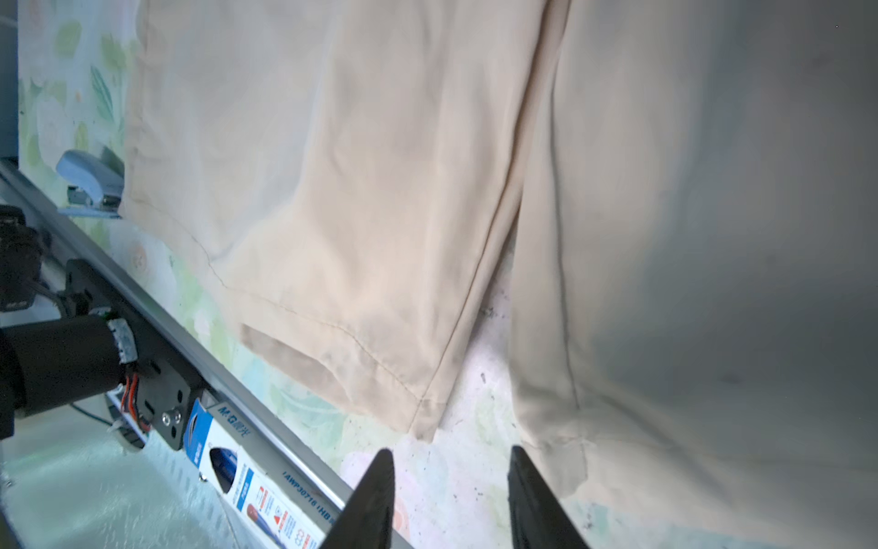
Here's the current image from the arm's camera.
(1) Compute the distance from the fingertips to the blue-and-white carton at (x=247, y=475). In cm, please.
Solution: 18.5 cm
